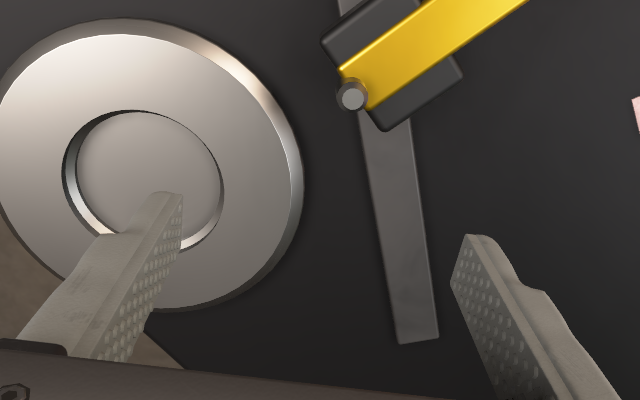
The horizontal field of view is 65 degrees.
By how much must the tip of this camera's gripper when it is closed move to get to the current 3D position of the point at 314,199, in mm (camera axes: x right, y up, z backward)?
(-5, 14, -235)

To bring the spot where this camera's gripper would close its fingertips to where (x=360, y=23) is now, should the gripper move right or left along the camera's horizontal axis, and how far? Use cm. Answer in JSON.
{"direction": "right", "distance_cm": 2.2}

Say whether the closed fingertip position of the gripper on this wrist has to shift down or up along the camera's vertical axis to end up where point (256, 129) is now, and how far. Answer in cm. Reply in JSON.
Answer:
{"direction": "up", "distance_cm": 6.3}

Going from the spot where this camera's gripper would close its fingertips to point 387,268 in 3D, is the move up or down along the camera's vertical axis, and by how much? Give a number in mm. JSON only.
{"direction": "down", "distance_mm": 43}

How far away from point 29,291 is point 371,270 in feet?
4.026

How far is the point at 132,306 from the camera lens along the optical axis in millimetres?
113

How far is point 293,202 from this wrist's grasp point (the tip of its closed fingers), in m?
0.222

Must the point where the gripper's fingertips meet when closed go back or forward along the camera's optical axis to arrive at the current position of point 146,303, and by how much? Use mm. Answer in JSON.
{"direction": "back", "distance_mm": 36}

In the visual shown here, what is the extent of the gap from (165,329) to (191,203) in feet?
0.426

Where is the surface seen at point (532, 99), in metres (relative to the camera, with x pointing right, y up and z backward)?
(0.154, 0.073, -0.366)

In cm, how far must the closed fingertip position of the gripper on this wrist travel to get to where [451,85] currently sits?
17.1

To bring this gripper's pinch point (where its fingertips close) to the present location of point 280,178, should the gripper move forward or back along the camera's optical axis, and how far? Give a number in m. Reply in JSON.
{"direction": "forward", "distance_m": 0.210}

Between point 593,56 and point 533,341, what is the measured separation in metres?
0.307

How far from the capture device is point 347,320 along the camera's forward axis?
17.69 inches

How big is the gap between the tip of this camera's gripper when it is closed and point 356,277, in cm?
27.3

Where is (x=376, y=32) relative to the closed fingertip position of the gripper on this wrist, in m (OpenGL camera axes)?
(0.031, 0.106, -0.118)

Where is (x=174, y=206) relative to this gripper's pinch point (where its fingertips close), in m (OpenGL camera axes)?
(-0.043, 0.011, 0.016)

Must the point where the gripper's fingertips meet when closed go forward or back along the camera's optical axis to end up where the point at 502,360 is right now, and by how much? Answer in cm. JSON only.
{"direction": "back", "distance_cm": 3.8}

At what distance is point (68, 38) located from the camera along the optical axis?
13.13 inches

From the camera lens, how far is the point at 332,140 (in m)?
0.378
